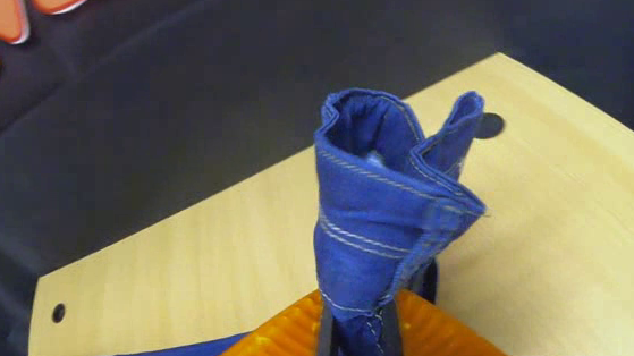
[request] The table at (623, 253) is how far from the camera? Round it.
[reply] Its depth is about 0.25 m.
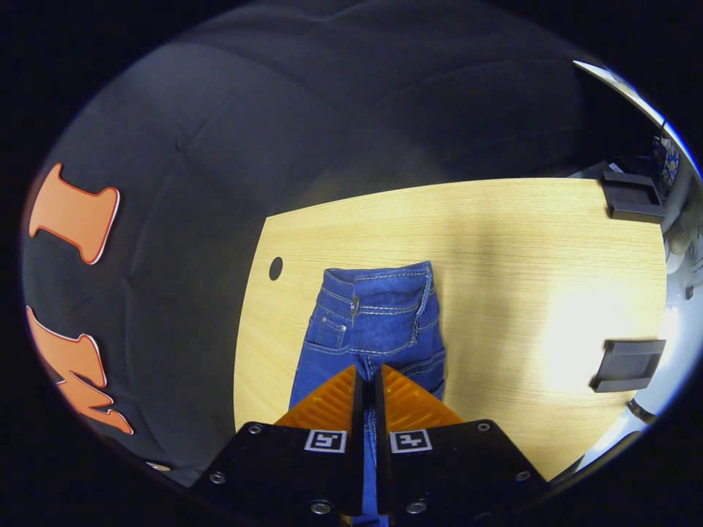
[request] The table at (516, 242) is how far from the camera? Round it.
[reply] Its depth is about 0.20 m.
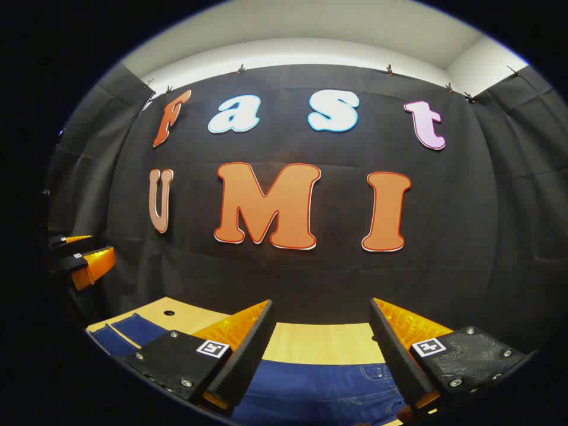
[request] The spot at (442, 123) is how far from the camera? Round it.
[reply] Its depth is about 0.59 m.
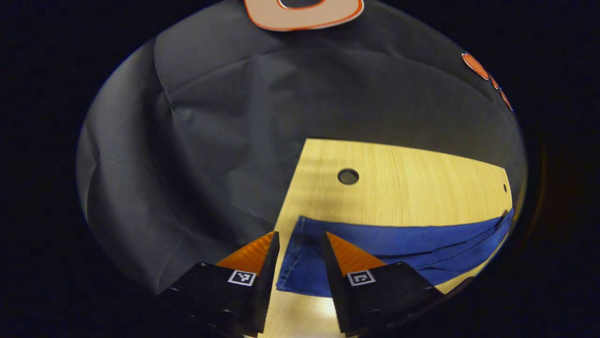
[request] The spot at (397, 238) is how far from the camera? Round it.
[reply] Its depth is about 0.26 m.
